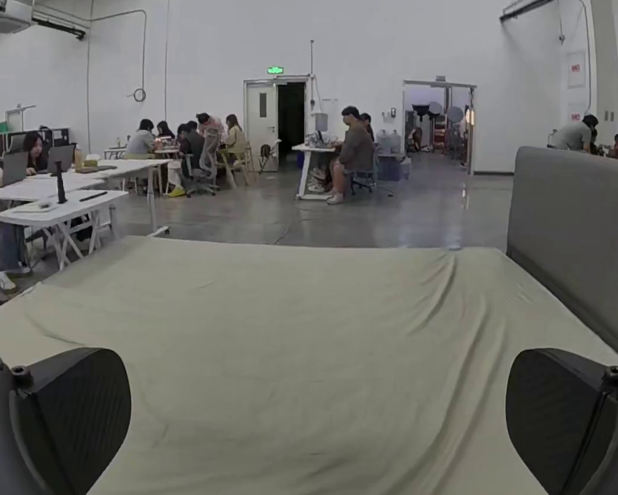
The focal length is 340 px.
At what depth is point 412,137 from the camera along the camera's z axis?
716.6 centimetres

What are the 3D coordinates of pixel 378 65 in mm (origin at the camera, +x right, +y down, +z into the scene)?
(1450, -3734, 6153)

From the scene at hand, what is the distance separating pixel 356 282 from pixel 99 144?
8.647m

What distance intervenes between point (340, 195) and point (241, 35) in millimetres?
4582

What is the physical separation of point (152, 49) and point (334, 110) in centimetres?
460.3

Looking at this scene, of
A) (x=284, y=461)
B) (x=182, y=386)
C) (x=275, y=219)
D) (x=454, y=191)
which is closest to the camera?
(x=284, y=461)

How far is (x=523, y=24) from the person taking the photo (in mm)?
5330

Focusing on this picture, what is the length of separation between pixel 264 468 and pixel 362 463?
0.567ft

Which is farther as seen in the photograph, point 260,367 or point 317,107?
point 317,107

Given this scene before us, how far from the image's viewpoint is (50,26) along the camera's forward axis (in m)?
5.067

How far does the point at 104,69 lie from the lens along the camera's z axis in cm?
658.9

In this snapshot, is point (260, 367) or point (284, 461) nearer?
point (284, 461)

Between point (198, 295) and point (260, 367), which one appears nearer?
point (260, 367)

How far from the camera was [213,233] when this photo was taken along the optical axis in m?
3.346

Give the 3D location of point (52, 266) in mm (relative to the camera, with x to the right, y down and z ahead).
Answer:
(-2094, 250, 2255)

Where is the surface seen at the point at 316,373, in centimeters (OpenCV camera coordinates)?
(1.7, 30.7, 78.5)

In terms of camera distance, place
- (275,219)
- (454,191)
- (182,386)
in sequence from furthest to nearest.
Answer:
(454,191) > (275,219) > (182,386)

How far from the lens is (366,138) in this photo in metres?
4.140

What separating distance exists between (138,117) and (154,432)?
8.160 metres

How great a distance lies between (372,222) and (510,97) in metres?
5.287

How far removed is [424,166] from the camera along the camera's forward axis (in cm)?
730.0

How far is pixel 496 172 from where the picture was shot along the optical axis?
6683 millimetres

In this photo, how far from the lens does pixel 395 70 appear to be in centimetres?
615.2
